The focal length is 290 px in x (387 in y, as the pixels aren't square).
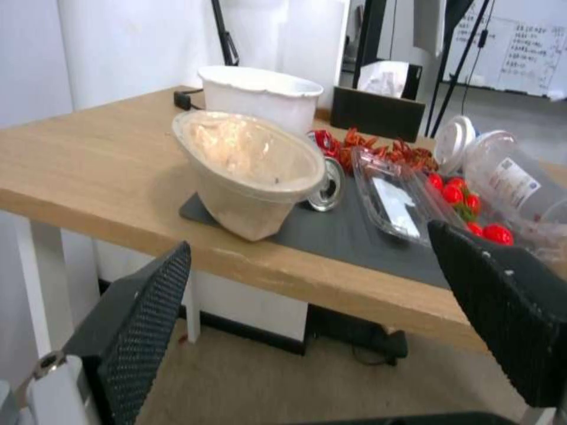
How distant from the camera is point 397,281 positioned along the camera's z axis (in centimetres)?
26.6

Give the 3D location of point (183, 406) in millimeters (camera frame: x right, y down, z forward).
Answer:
(-320, 449, 907)

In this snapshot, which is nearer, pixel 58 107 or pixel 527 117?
pixel 58 107

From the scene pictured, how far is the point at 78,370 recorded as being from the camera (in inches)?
2.67

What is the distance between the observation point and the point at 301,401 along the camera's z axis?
972 millimetres

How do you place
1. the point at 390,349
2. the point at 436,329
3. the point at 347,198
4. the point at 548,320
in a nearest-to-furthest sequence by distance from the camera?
the point at 548,320 < the point at 436,329 < the point at 347,198 < the point at 390,349

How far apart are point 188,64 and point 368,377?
1.02m

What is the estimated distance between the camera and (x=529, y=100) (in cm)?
242.9

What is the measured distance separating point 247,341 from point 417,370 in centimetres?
67.7

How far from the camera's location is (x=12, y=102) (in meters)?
0.75

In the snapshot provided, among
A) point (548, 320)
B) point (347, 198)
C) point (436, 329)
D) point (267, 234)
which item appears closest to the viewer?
point (548, 320)

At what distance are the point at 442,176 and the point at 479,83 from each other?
87.66 inches

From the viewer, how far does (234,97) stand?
41.1 centimetres

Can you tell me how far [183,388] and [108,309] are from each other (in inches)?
39.34

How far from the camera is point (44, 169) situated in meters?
0.34

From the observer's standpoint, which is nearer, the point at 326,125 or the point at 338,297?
the point at 338,297

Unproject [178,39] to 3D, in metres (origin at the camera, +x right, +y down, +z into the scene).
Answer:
(-0.308, -0.391, 0.826)

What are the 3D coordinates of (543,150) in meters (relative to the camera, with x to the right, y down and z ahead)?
(2.290, -0.454, 2.535)

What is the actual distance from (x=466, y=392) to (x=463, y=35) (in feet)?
6.34

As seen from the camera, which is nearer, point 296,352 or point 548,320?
point 548,320

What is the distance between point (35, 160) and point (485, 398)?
141.2 centimetres

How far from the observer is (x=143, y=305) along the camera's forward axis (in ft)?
0.28

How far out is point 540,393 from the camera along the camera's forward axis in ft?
0.23
